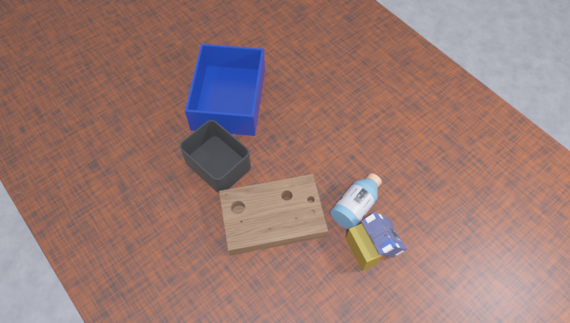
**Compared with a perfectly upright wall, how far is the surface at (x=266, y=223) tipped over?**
90°

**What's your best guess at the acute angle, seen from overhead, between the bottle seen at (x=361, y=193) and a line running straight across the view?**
51°

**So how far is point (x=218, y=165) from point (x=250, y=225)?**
16.6 centimeters

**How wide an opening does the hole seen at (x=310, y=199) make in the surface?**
1.5 centimeters

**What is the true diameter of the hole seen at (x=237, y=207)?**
2.8 centimeters

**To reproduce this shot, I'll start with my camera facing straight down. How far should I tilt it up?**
29°

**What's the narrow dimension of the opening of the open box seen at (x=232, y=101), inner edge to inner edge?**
13.3 centimeters

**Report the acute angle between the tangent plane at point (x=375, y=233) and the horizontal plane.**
32°

